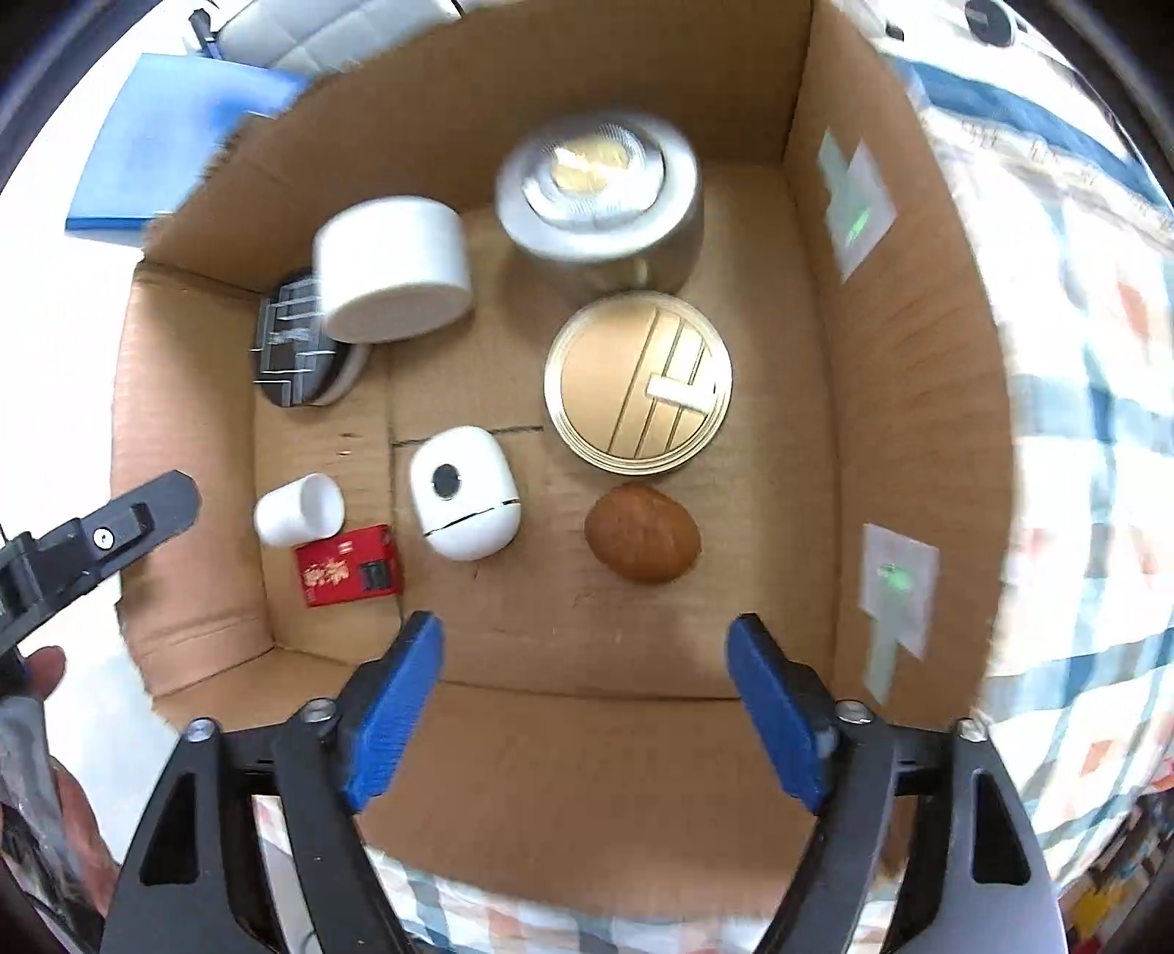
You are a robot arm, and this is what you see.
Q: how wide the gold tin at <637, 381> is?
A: 61 millimeters
